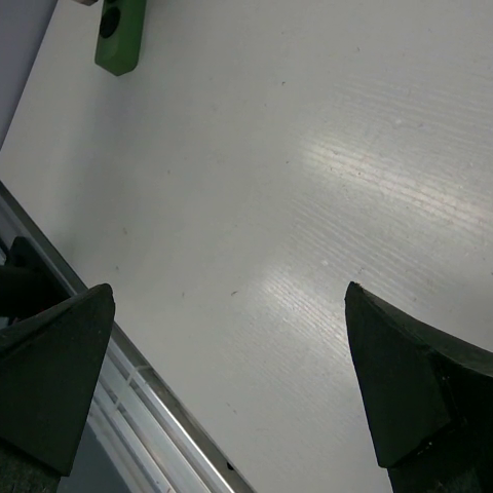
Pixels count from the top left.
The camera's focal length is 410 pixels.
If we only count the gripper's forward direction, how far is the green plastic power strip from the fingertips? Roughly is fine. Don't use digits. Forty centimetres
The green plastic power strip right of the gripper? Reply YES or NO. NO
